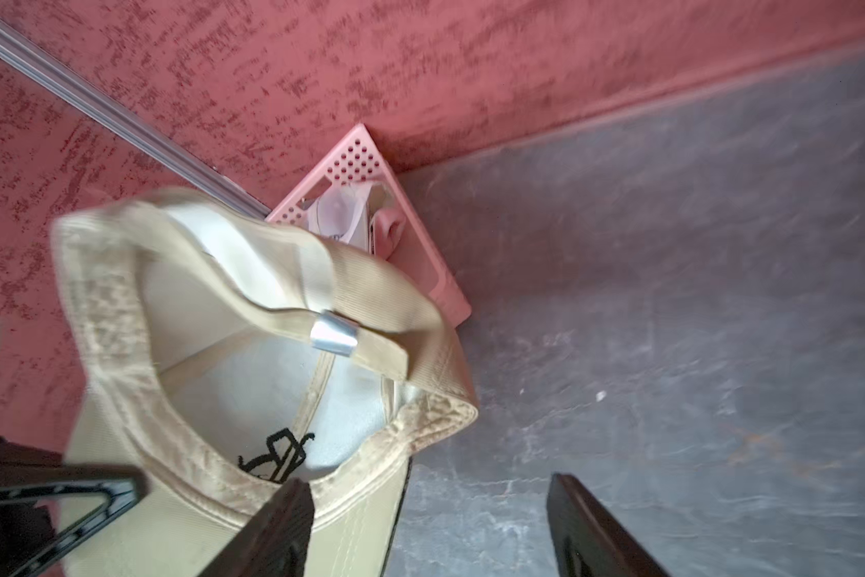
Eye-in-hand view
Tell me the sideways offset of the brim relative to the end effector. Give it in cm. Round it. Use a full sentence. The TCP must translate sideways to align with the brim, by 16 centimetres to the left.
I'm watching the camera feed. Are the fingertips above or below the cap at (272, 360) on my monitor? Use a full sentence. In the image, the fingertips are below the cap at (272, 360).
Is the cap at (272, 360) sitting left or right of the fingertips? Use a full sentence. To bring the tool in line with the cap, nudge it left.
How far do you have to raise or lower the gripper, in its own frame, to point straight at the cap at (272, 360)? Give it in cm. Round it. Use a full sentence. The TCP, moving up or down in the tool frame to center on the cap at (272, 360), needs to go 5 centimetres down.
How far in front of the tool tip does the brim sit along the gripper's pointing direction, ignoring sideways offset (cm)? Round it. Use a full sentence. Measured along the approach axis, the fingertips are short of the brim by 4 centimetres.
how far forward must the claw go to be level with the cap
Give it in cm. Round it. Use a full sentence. Along where the gripper points, the separation between its tips and the cap is 13 centimetres.
